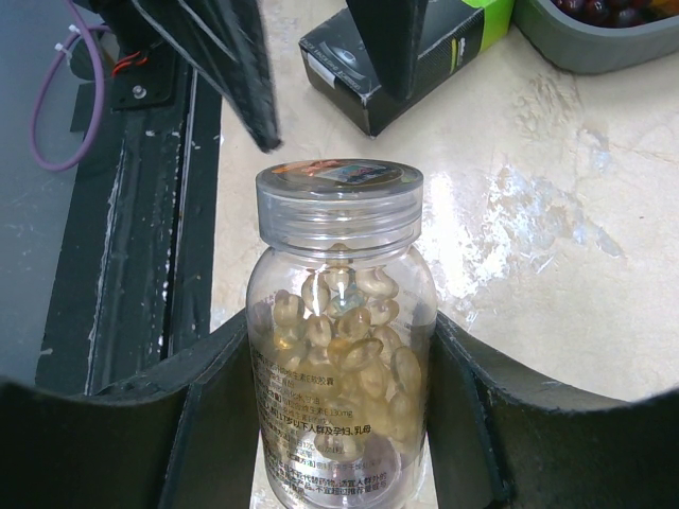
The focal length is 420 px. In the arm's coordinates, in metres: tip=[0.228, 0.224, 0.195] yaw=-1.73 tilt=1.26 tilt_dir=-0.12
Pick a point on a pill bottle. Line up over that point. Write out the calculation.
Pill bottle: at (340, 339)
Going straight down, the gripper lands at: (343, 311)
Offset right in the image ≈ 0.006 m
Offset up in the image ≈ -0.021 m
Image right, in the arm's axes = (cos(yaw), sin(yaw)) = (cos(-1.73), sin(-1.73)) = (-0.159, -0.987)
Image up, in the arm's axes = (-sin(yaw), cos(yaw)) = (0.987, -0.159)
Move = offset right × image right + offset up × image up = 0.006 × (-0.159, -0.987) + (-0.021) × (0.987, -0.159) = (-0.022, -0.003) m
New position = tip + move = (0.228, 0.224) + (-0.022, -0.003) = (0.206, 0.221) m
Distance to move = √((-0.022)² + (-0.003)²) = 0.022 m
Lined up before the move (within 0.02 m)? 0.022 ≥ 0.02, so no
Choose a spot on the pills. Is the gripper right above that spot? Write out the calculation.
Pills: at (345, 318)
Going straight down, the gripper lands at: (343, 311)
Offset right in the image ≈ 0.008 m
Offset up in the image ≈ -0.017 m
Image right, in the arm's axes = (cos(yaw), sin(yaw)) = (cos(-1.73), sin(-1.73)) = (-0.159, -0.987)
Image up, in the arm's axes = (-sin(yaw), cos(yaw)) = (0.987, -0.159)
Move = offset right × image right + offset up × image up = 0.008 × (-0.159, -0.987) + (-0.017) × (0.987, -0.159) = (-0.018, -0.005) m
New position = tip + move = (0.228, 0.224) + (-0.018, -0.005) = (0.210, 0.219) m
Distance to move = √((-0.018)² + (-0.005)²) = 0.019 m
Lined up (within 0.02 m)? 0.019 < 0.02, so yes
